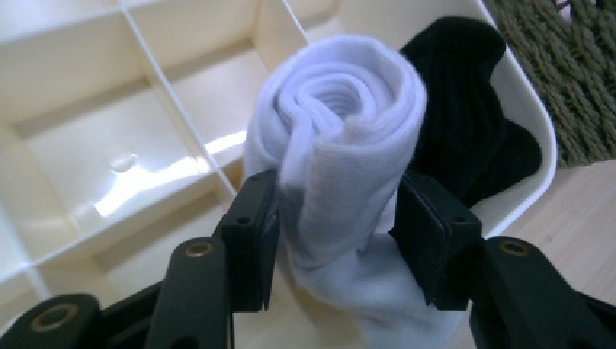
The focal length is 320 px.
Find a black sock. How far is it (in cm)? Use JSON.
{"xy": [471, 137], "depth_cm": 10.9}
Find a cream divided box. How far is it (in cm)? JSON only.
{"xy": [87, 87], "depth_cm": 13.3}
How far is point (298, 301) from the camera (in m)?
0.154
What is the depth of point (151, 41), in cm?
12.8
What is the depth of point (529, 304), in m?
0.051
